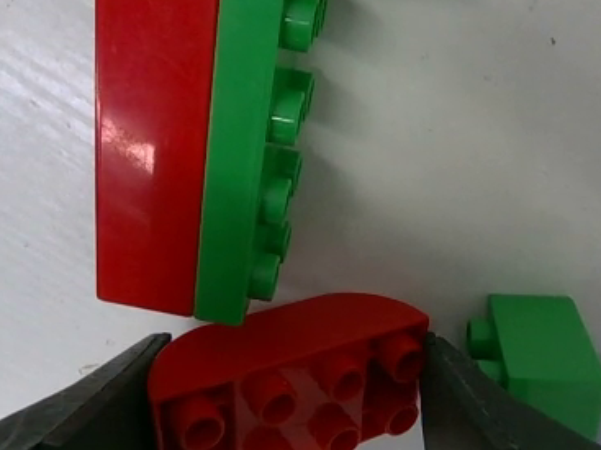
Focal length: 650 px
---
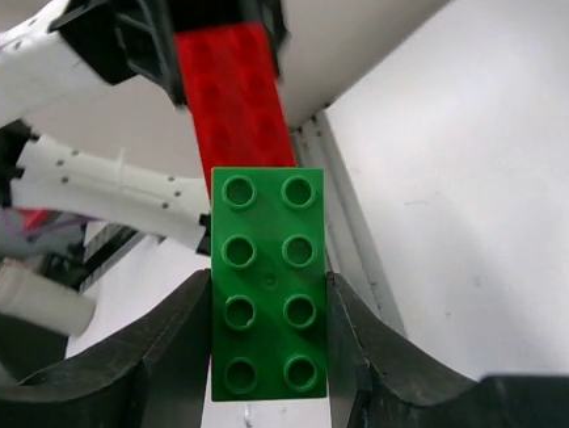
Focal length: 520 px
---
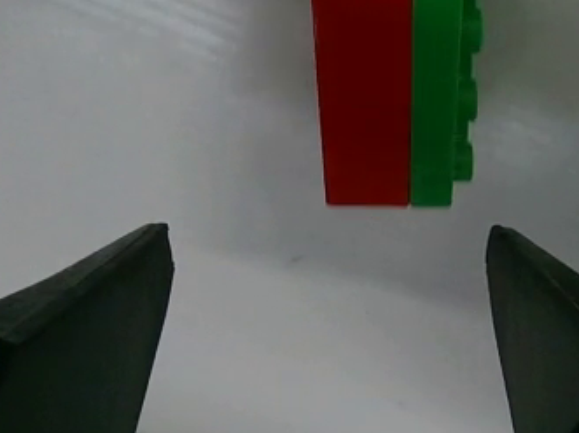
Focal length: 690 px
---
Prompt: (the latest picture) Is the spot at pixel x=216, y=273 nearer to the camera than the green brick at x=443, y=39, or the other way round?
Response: green brick at x=443, y=39

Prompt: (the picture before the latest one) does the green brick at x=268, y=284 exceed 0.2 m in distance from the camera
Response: no

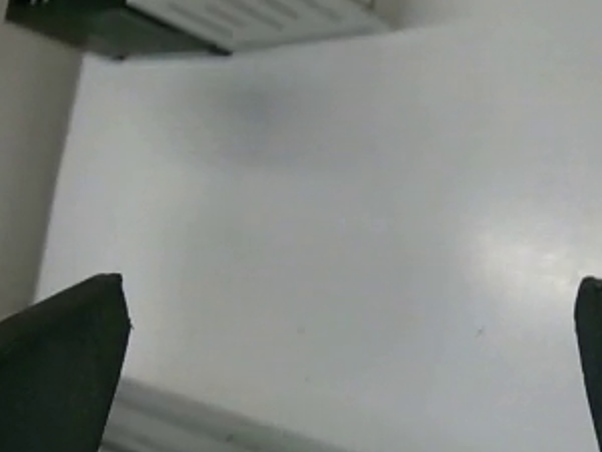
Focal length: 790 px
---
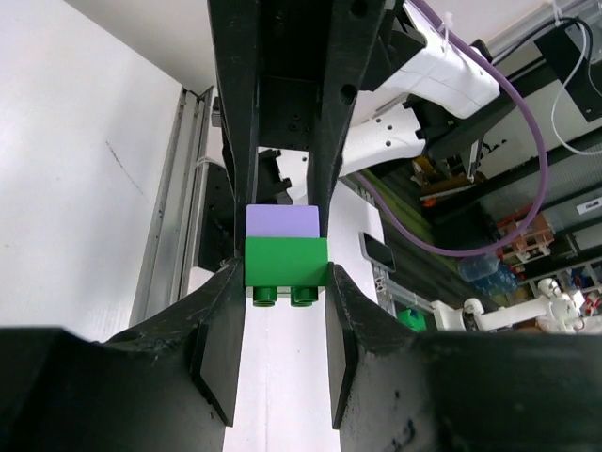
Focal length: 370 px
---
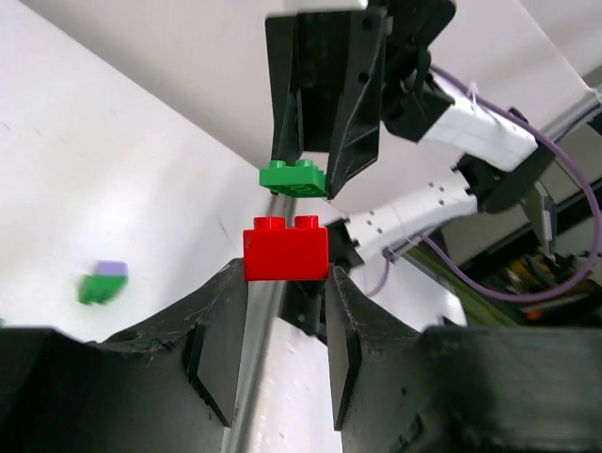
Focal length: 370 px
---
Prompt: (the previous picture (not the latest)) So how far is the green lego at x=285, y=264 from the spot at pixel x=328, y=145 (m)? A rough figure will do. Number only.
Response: 0.06

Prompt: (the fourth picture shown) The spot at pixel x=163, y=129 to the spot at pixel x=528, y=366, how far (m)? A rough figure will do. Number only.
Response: 0.45

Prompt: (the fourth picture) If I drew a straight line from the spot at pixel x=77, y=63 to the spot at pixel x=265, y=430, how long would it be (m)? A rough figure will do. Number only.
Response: 0.54

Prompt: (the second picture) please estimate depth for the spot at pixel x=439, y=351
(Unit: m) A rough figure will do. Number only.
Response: 0.46

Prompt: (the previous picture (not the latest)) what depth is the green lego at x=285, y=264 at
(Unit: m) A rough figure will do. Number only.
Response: 0.14

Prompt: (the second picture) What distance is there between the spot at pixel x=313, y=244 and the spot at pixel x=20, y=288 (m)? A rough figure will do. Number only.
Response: 0.90

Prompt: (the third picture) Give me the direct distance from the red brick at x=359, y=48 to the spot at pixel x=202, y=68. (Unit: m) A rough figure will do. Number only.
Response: 0.05

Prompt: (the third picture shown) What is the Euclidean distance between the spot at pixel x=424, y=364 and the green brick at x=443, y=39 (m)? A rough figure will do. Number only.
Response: 0.13

